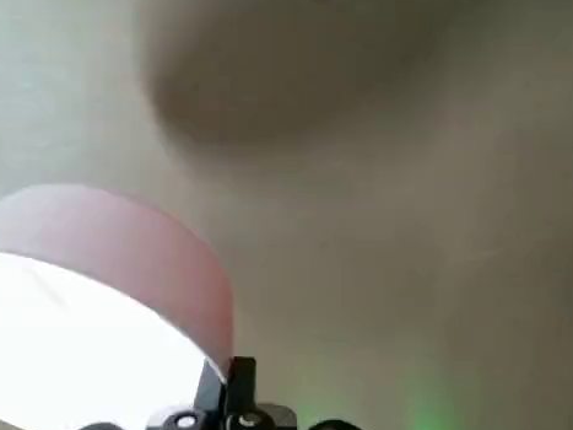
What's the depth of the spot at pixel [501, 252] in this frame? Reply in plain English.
About 0.281 m from the camera.
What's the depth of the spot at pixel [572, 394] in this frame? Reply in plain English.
About 0.392 m from the camera.
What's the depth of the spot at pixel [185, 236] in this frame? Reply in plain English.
About 0.154 m from the camera.
